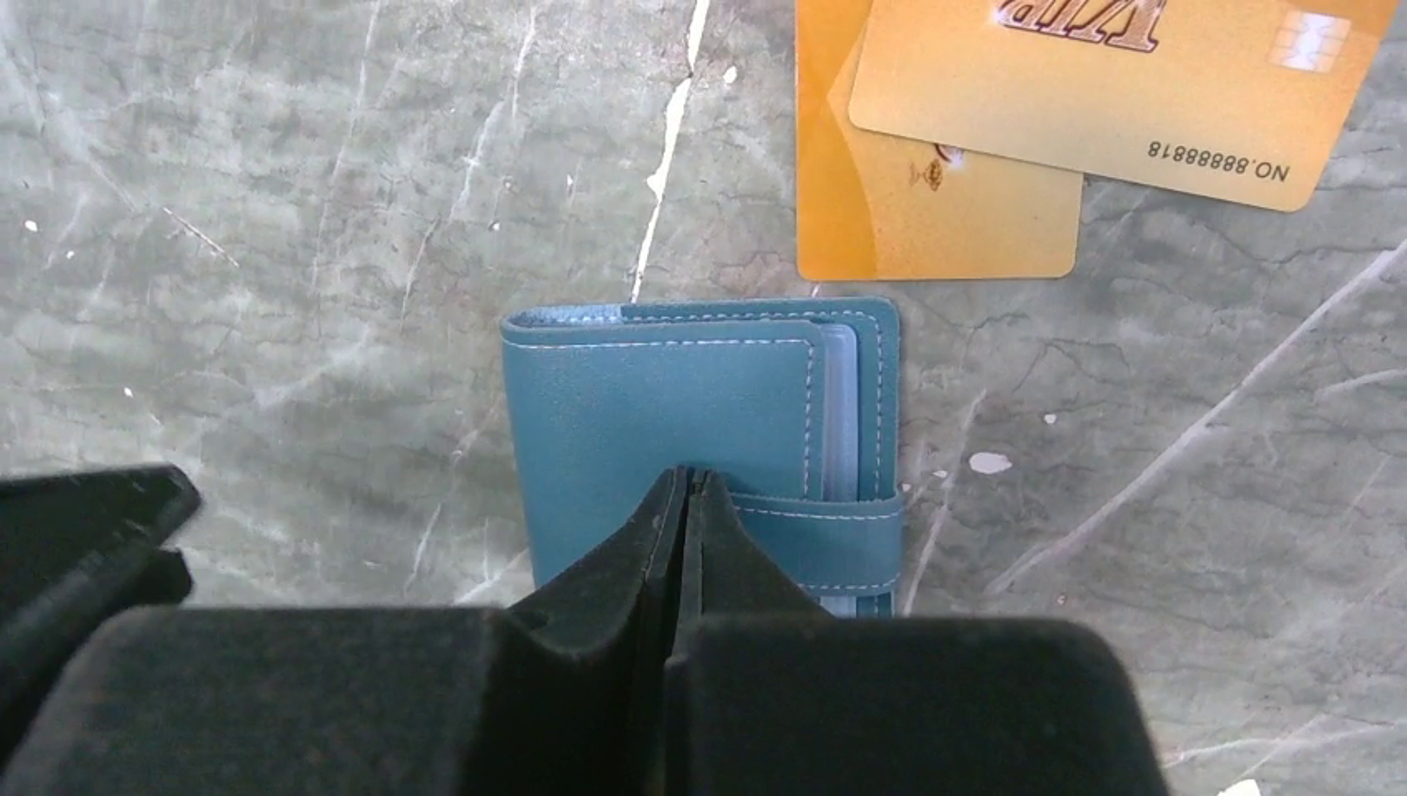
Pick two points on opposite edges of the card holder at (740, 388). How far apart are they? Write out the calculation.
True span ≈ 7.8 cm
Opposite edges: (517, 462), (895, 455)
Span in pixels = √((895 - 517)² + (462 - 455)²) = 378 px
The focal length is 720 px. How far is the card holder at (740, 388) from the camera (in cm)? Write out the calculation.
Distance from the camera = focal length · true span / span in pixels = 720 · 7.8 / 378 = 14.9 cm
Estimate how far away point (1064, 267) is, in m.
0.137
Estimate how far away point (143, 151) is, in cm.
15.3
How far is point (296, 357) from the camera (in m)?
0.165
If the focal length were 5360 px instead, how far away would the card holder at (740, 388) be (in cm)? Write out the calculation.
Distance from the camera = focal length · true span / span in pixels = 5360 · 7.8 / 378 = 110.6 cm
